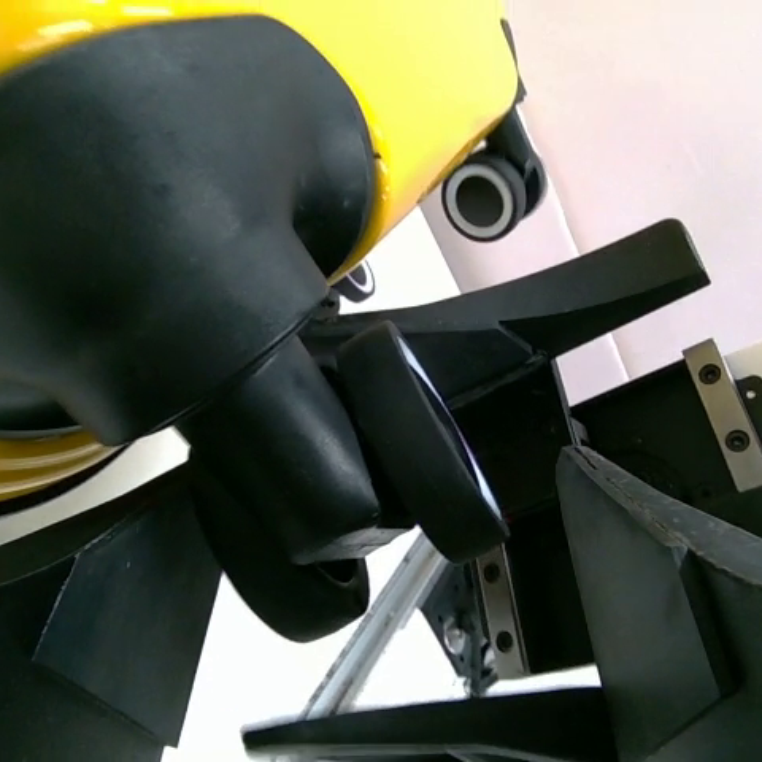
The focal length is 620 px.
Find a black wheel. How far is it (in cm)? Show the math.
Location: (413, 445)
Endpoints: (357, 335), (477, 555)
Span in the image = sqrt((477 - 357)^2 + (555 - 335)^2) = 251 px
Physical span: about 4.7 cm
Distance = focal length * physical span / span in the image = 620 * 4.7 / 251 = 11.6 cm
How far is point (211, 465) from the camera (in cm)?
10.4
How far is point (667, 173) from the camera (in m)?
0.669
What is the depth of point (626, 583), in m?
0.102
